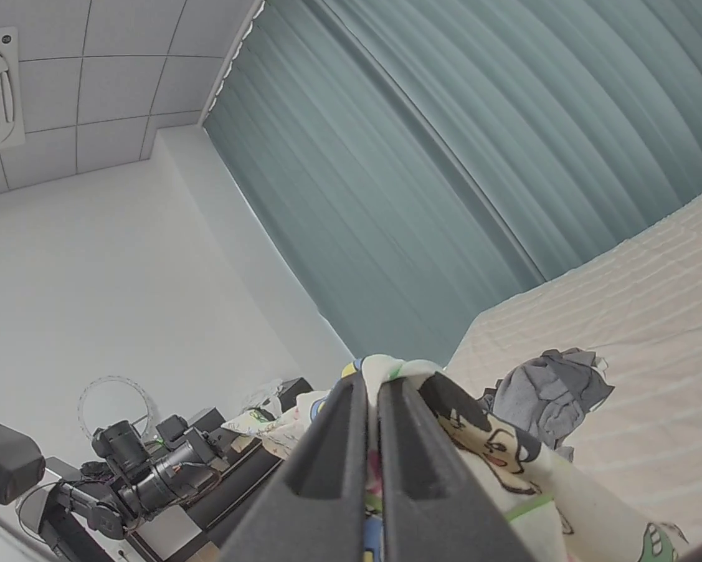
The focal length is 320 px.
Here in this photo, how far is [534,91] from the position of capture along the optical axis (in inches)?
45.38

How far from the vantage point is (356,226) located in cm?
209.9

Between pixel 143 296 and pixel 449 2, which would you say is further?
pixel 143 296

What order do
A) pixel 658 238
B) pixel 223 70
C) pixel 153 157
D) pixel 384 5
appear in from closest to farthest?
pixel 658 238, pixel 384 5, pixel 223 70, pixel 153 157

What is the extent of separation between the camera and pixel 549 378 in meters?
0.672

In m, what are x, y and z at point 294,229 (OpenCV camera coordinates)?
(-0.438, -0.389, 2.467)

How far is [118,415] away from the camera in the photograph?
1.871 m

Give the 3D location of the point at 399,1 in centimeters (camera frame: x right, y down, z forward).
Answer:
(24.9, -143.2, 126.0)

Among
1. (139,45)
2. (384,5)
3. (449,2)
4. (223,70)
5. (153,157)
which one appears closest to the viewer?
(449,2)

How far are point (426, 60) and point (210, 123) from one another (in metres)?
2.177

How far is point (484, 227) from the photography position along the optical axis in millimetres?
1588

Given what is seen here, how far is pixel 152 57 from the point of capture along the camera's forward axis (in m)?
1.654

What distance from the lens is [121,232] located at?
2.298 metres

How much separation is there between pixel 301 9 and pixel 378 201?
4.514 feet

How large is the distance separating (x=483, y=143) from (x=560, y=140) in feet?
1.236

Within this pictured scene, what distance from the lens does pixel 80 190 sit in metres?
2.170

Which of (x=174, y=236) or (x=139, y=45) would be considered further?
(x=174, y=236)

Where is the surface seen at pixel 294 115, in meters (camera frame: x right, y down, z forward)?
(-0.398, -1.114, 1.994)

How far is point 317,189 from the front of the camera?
2156mm

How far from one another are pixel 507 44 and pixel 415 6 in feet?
1.733

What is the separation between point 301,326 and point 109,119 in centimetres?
221.7

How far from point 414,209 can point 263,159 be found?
4.351 ft

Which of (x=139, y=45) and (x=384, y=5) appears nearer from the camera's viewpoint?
(x=384, y=5)
